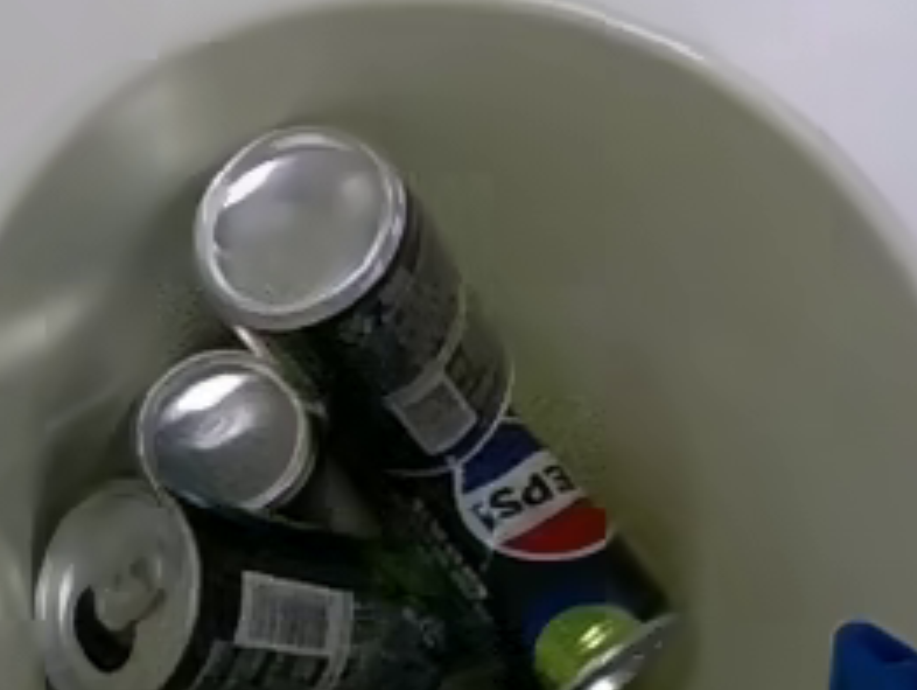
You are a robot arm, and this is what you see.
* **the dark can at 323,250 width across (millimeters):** 46
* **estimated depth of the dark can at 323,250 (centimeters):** 31.7
